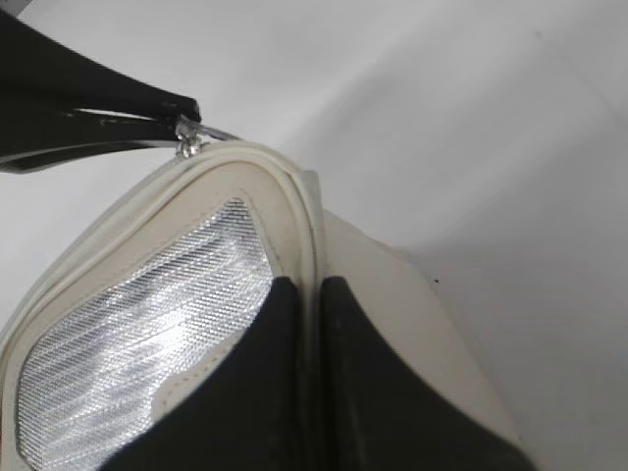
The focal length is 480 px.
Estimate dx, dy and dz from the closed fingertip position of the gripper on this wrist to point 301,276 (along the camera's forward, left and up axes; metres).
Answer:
(-0.003, 0.002, 0.011)

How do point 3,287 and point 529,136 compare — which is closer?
point 529,136

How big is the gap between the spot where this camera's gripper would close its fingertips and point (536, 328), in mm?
124

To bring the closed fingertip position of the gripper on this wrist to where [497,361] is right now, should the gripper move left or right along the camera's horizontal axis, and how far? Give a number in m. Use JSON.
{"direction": "right", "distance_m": 0.078}

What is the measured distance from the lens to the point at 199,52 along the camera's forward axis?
14.51 inches

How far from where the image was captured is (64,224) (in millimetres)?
388

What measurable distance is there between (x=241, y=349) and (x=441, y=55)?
0.735 feet

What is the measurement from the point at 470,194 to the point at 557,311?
2.53 inches

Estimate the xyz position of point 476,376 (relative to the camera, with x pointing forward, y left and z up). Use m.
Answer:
(0.205, -0.068, -0.067)

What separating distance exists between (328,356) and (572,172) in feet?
0.563

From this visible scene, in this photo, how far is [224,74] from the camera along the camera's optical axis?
0.347 m

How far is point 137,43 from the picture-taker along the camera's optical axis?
41.4 cm

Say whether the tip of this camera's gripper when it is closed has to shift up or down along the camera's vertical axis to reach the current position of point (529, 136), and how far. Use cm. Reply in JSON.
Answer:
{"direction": "up", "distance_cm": 6.3}

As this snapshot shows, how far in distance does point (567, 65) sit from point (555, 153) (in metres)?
0.045

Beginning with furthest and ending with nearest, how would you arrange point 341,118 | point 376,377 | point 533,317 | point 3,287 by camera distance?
point 3,287
point 341,118
point 533,317
point 376,377

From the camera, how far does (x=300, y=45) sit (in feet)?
1.041

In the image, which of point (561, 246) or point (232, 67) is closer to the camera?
point (561, 246)

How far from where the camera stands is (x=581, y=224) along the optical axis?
20.4 cm

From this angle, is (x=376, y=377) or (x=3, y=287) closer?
(x=376, y=377)

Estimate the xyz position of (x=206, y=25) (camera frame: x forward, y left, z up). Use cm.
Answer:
(37.4, 8.5, 14.9)

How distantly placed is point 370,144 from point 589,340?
0.141 meters

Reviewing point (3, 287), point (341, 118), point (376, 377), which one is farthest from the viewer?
point (3, 287)

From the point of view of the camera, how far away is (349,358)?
0.270 feet

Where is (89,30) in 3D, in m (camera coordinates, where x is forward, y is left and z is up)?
(0.462, 0.215, 0.178)

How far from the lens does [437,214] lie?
0.237 metres

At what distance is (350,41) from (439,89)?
0.072 metres

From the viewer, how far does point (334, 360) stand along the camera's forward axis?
83 millimetres
